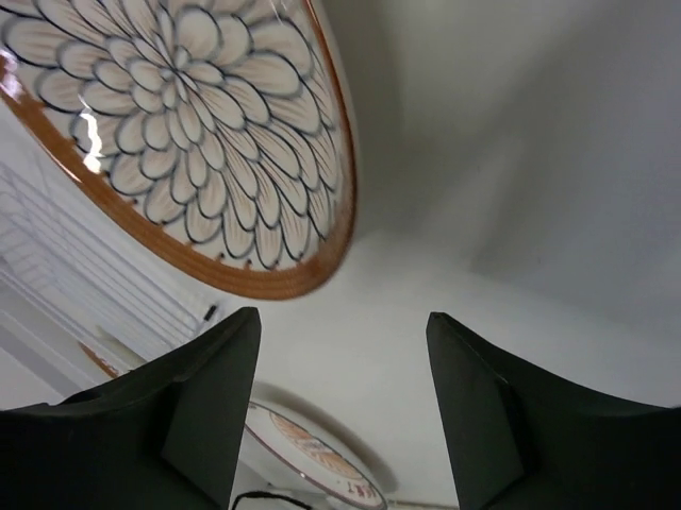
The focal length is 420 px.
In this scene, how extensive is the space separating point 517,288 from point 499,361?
0.07 m

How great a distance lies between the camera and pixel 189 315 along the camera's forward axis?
1.317 ft

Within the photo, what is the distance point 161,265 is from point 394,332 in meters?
0.23

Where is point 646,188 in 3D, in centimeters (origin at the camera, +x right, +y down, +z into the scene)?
(8.0, -1.9, 11.2)

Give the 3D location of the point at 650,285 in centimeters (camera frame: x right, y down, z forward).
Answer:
(9.5, 0.8, 12.9)

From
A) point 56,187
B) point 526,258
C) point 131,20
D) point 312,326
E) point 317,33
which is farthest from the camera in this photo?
point 56,187

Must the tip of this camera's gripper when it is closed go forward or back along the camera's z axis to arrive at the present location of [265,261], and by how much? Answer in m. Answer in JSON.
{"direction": "forward", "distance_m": 0.049}

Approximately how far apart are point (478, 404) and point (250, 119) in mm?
138

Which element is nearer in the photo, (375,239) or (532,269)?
(532,269)

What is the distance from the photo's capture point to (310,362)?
0.32 m

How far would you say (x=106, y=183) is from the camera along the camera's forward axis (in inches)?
8.82

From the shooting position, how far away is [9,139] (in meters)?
0.34

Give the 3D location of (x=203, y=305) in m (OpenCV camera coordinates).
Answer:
(-0.126, 0.040, 0.364)

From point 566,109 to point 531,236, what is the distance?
4.5cm

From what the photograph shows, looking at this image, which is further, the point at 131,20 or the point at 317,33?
the point at 131,20

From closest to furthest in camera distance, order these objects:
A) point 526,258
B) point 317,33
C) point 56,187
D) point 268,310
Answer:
point 317,33, point 526,258, point 268,310, point 56,187

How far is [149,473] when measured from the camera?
0.07 meters

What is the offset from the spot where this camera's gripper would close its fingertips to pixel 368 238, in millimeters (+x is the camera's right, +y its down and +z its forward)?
(12, -31, 37)

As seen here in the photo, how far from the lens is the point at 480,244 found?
15.5 centimetres

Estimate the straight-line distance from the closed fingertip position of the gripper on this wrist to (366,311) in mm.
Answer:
81

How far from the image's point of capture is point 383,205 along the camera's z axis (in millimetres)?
168

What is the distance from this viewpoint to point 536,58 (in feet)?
0.34

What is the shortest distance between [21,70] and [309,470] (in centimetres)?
49.9

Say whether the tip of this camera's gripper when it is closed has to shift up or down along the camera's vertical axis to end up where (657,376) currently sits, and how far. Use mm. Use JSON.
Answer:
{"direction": "down", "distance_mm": 21}

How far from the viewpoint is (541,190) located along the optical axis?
0.13 metres

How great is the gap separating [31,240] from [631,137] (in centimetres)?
67.8

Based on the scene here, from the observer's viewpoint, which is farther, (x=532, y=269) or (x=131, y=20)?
(x=131, y=20)
